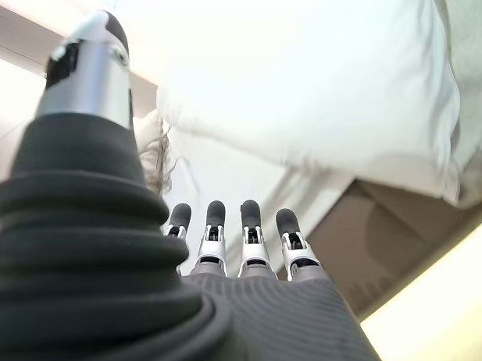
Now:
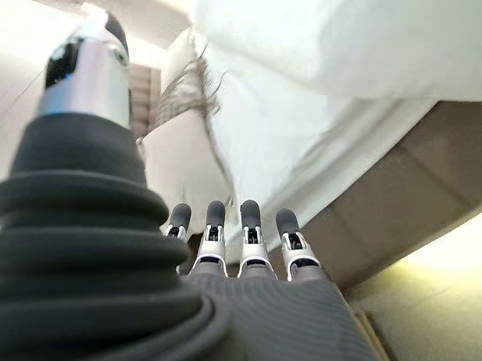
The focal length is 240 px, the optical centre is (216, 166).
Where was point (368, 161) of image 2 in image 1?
[276, 264]
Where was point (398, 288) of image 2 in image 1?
out of view
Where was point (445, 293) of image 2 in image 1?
out of view
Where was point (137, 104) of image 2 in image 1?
hidden
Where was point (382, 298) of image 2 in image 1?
out of view
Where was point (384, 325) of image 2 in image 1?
out of view
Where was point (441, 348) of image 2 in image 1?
out of view
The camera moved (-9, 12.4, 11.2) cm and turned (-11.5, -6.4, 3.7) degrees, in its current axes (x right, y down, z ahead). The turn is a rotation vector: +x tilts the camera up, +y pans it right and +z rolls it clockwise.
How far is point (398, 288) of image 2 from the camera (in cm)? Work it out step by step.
Same point in image 1: out of view, so can't triangulate
Depth ≈ 62.1 cm
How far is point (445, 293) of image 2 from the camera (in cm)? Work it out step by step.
Same point in image 1: out of view, so can't triangulate
Depth ≈ 54.7 cm
